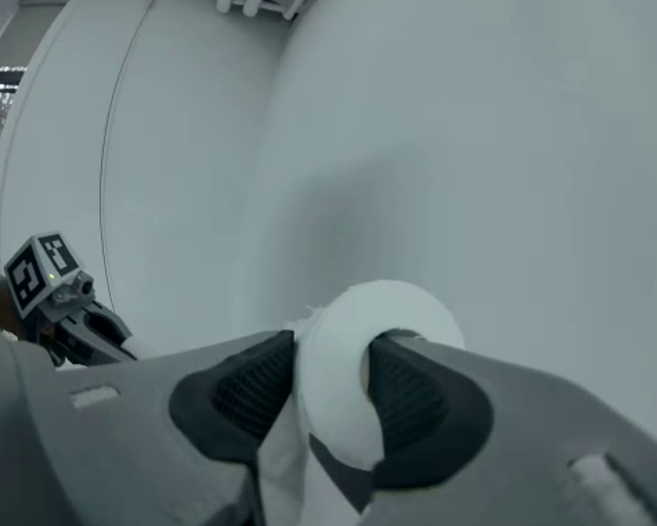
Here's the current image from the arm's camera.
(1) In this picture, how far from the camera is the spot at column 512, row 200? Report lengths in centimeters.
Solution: The camera is 15.1 centimeters from the spot at column 512, row 200.
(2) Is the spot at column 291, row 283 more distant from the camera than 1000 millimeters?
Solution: No
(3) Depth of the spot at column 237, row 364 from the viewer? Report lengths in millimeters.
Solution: 73 millimeters or so.
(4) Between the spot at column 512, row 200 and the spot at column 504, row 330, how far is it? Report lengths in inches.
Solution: Approximately 4.7 inches.
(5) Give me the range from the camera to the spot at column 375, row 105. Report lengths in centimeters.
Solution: Maybe 29.3 centimeters.
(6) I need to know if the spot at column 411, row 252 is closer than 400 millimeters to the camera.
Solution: Yes
